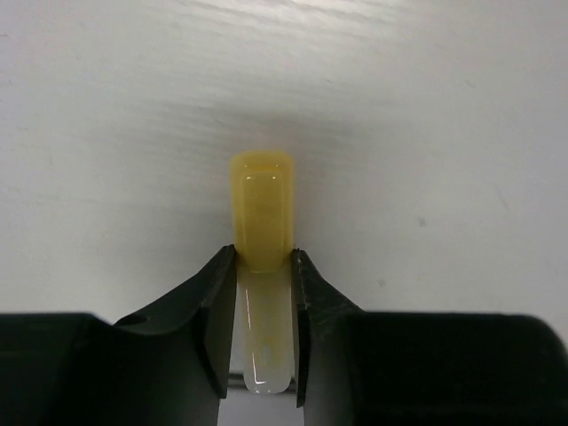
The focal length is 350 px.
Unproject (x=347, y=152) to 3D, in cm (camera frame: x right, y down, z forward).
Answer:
(2.9, -2.6, 14.4)

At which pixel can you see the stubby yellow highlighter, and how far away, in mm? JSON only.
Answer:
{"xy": [263, 208], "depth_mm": 131}

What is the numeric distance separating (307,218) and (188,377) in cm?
9.8

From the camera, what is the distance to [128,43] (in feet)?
0.415

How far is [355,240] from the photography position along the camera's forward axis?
16.0cm

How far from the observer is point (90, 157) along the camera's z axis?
0.470ft

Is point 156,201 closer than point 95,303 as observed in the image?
Yes

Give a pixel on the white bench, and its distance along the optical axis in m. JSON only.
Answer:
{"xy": [426, 133], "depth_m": 0.141}

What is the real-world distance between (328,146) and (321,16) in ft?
0.156

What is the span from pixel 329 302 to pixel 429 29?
0.107 metres

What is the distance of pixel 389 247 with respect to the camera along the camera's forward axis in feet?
0.532

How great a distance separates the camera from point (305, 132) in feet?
0.461

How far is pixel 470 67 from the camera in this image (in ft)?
0.432

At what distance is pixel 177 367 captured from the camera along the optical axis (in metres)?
0.061

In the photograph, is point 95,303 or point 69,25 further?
point 95,303

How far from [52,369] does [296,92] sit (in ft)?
0.402

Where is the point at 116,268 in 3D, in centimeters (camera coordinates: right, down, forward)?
(-7.6, 2.5, 16.4)

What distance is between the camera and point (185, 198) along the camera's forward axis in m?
0.151

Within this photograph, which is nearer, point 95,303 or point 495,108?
point 495,108
